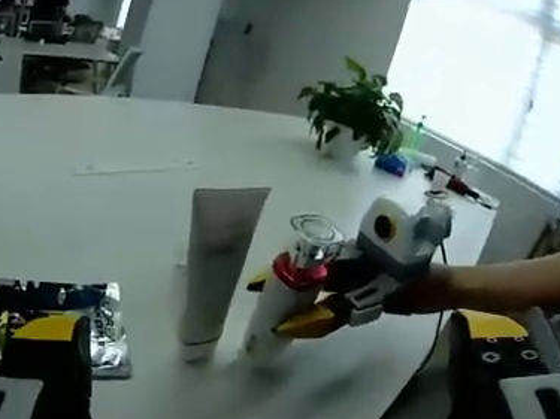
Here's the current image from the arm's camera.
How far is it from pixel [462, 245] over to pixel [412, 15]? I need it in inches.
90.7 inches
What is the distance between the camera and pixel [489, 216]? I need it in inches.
45.4 inches
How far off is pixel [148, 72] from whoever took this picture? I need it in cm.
262.4 centimetres
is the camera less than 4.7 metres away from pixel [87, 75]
yep
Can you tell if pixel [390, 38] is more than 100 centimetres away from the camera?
yep
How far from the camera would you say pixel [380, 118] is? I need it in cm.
98.8 centimetres
